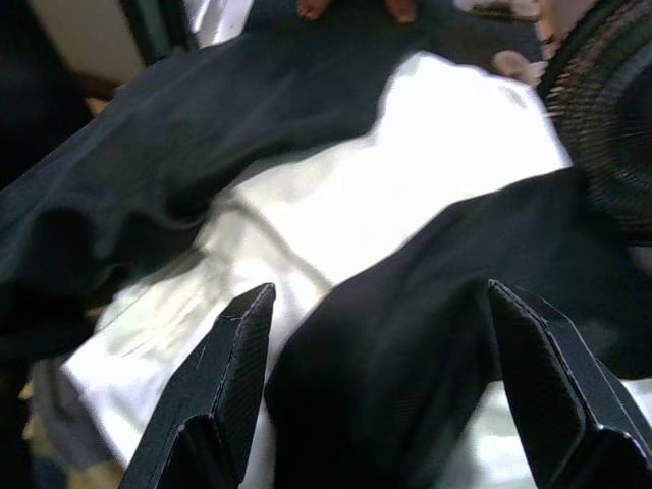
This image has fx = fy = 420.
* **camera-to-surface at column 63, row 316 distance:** 180 millimetres
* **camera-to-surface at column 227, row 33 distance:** 1022 millimetres
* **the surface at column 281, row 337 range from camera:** 144 millimetres
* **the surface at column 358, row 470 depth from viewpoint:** 119 millimetres
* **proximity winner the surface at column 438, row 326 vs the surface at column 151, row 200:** The surface at column 438, row 326
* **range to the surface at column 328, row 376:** 128 millimetres
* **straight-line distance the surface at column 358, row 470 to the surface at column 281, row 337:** 48 millimetres
